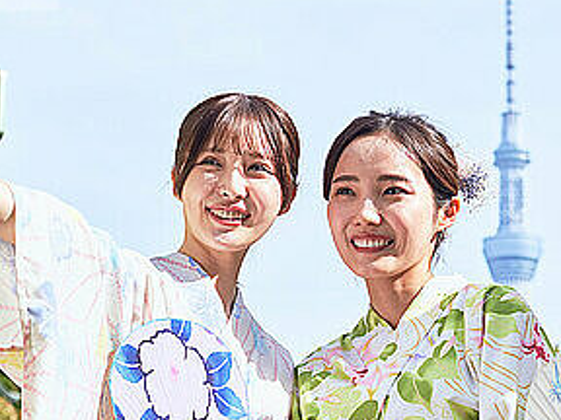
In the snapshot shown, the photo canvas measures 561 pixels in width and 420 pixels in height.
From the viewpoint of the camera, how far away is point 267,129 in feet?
9.51

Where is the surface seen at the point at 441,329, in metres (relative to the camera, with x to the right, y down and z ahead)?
(0.31, 0.23, 2.80)

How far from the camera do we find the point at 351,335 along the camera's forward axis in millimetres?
2985

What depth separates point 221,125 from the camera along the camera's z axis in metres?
2.87

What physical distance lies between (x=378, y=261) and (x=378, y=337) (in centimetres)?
16

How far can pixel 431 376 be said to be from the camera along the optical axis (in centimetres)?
272

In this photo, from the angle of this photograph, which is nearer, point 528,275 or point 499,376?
point 499,376

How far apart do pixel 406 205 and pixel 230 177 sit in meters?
0.35

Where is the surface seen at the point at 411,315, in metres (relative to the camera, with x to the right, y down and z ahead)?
(0.26, 0.21, 2.85)

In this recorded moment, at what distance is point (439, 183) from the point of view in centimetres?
293

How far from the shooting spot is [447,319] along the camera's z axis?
2.80m

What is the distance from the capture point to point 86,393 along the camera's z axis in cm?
262

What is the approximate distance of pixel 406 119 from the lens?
2963 millimetres

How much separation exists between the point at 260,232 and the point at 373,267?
0.24 meters

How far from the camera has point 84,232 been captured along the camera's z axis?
8.82ft

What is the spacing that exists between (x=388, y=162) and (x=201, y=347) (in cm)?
54

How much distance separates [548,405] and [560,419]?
0.04 metres

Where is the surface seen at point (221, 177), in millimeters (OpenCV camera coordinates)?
(-117, -63, 2855)

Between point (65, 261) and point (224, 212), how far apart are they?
1.23 feet

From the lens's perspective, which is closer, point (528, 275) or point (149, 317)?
point (149, 317)

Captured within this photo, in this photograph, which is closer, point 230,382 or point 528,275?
point 230,382
